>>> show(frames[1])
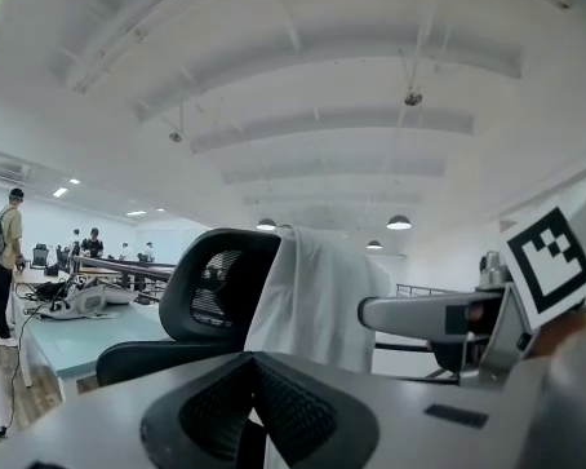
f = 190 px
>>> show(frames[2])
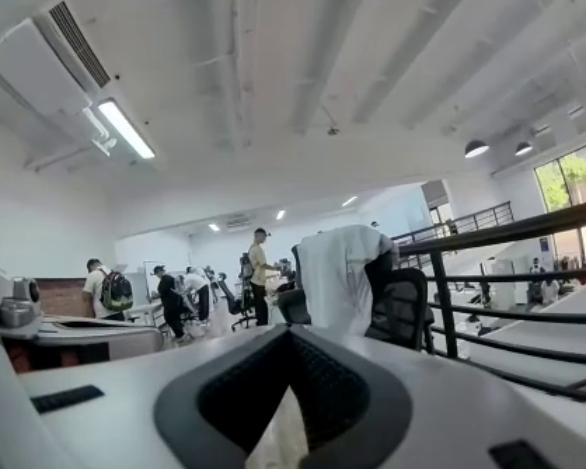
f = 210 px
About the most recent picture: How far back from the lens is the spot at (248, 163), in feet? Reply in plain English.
It's roughly 13.5ft from the lens.

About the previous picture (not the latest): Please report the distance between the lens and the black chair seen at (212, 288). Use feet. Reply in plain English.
The black chair seen at (212, 288) sits about 0.8ft away.

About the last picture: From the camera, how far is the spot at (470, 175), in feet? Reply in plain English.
16.2ft, roughly.

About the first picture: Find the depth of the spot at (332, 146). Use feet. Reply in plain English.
12.8ft or so.

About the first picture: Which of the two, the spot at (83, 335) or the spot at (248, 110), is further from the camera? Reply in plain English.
The more distant is the spot at (248, 110).

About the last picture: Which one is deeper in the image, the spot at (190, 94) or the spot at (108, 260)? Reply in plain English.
The spot at (108, 260) is the more distant one.

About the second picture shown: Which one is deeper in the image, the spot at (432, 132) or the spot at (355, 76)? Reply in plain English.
The spot at (432, 132) is further away.

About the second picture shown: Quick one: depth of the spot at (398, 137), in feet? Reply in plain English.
It's roughly 15.0ft from the lens.

